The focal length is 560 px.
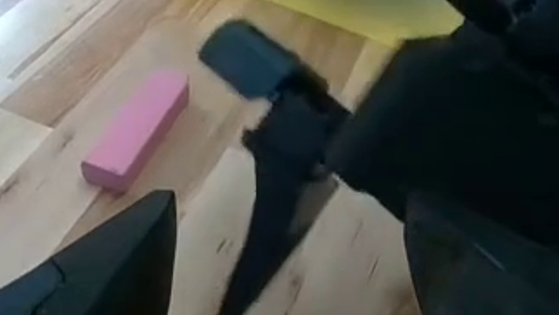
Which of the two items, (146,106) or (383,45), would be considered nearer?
(146,106)

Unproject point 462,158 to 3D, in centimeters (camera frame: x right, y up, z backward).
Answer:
(4.1, 0.0, -13.0)

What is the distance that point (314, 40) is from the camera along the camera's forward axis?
1.211ft

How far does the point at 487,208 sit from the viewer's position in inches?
5.15

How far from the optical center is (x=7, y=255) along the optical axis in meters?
0.243

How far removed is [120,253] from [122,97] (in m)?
0.251

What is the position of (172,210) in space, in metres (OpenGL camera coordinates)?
(-0.019, -0.009, -0.100)

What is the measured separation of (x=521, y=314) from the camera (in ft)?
0.245

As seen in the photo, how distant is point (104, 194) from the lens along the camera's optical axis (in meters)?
0.270

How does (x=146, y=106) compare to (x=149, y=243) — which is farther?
(x=146, y=106)

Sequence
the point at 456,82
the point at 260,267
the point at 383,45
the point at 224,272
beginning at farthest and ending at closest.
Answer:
the point at 383,45 → the point at 224,272 → the point at 260,267 → the point at 456,82

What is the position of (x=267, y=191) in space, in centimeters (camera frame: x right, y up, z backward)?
(-0.5, -1.1, -19.8)

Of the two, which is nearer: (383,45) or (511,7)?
(511,7)

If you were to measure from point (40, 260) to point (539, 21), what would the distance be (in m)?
0.213

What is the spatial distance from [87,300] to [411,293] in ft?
0.699

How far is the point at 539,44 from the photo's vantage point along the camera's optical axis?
0.137 m

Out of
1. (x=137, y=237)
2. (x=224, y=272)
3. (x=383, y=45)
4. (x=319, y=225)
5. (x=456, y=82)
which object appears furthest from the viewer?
(x=383, y=45)

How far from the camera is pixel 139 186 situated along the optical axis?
0.904ft

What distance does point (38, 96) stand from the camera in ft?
1.007

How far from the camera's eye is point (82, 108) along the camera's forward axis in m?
0.305

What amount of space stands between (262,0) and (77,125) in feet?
0.545

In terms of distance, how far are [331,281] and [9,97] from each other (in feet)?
0.658

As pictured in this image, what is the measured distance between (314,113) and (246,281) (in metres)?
0.069
